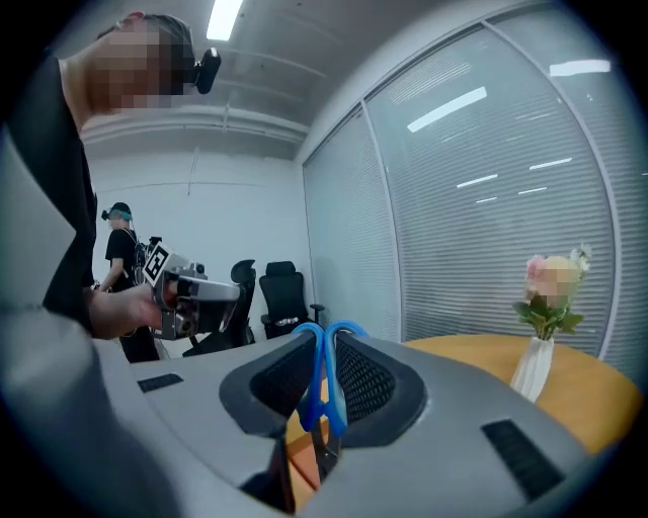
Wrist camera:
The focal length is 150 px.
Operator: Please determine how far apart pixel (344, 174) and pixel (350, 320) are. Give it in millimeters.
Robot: About 1284 millimeters
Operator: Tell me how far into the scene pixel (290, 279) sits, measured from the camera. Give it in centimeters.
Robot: About 181.1 centimeters
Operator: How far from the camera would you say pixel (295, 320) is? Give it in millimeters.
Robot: About 1727 millimeters
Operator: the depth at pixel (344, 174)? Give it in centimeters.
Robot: About 122.2 centimeters
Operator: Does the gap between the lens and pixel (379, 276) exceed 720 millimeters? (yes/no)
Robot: Yes
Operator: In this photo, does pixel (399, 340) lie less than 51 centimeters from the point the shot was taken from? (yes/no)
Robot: No
